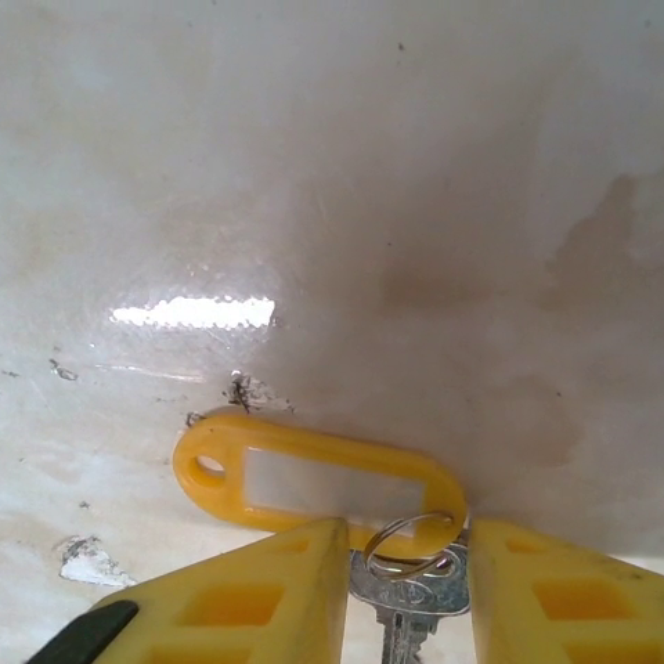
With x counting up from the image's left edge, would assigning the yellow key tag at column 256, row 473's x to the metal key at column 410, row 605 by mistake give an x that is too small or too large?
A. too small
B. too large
A
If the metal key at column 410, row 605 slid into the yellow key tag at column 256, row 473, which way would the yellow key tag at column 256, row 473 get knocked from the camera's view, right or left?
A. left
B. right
A
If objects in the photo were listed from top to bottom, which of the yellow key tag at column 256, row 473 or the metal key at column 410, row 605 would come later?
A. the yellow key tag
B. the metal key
B
